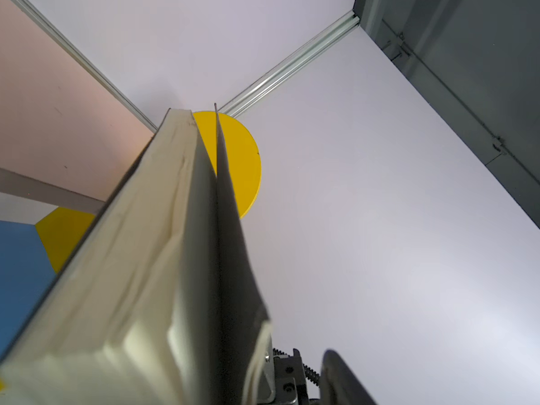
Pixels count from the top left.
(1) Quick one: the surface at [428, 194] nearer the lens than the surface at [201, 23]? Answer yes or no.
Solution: No.
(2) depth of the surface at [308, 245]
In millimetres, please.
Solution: 711 mm.
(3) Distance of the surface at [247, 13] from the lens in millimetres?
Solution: 551 mm.
